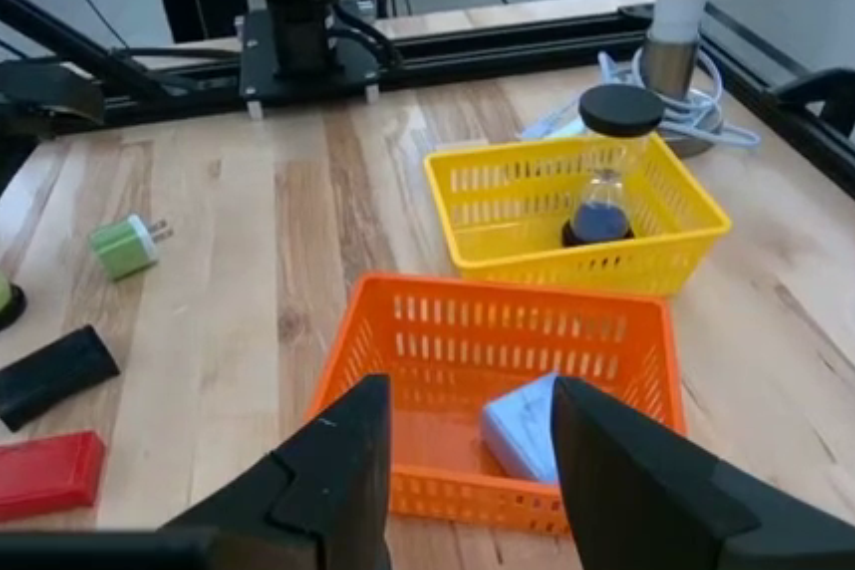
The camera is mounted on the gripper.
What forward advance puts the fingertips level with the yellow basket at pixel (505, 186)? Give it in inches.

The yellow basket at pixel (505, 186): 13.2 in.

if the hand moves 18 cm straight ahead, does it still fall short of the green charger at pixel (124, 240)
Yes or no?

yes

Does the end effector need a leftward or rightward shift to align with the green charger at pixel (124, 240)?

Left for the green charger at pixel (124, 240).

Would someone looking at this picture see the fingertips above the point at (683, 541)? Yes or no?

Yes.

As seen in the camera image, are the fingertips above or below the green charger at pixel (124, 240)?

The fingertips appear below the green charger at pixel (124, 240) in the camera image.

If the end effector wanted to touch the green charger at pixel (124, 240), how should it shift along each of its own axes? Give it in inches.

Go 7.8 in left, 2.3 in down and 12.2 in forward.

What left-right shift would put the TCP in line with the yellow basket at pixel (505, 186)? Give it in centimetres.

Estimate: 5.2 cm right.

